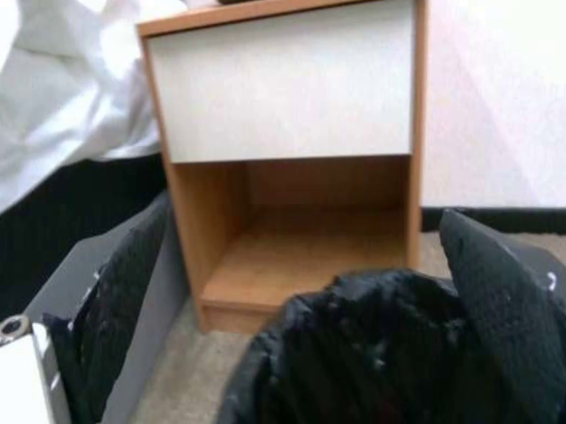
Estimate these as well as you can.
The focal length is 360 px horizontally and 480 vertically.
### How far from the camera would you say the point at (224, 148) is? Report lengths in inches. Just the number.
20.6

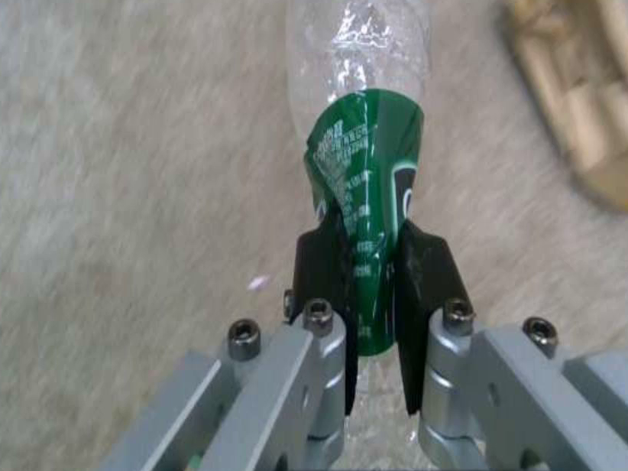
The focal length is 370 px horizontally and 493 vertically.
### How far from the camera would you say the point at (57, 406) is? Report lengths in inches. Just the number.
7.4

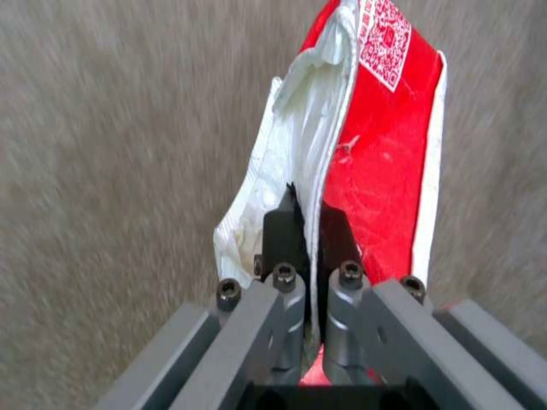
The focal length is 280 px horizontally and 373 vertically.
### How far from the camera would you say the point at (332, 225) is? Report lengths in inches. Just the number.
4.6

